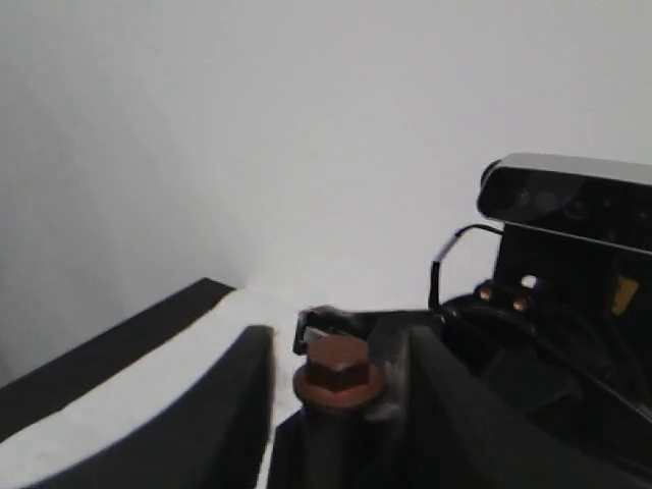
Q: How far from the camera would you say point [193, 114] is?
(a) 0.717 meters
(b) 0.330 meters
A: a
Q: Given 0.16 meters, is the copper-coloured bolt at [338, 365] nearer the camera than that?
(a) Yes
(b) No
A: a
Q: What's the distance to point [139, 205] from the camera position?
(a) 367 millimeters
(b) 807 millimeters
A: b
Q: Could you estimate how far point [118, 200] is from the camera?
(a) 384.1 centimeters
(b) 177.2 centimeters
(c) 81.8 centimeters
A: c
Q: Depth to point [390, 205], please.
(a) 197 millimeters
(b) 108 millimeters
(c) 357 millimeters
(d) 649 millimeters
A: d
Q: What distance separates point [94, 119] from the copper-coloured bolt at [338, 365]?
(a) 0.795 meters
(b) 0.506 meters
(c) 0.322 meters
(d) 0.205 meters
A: a
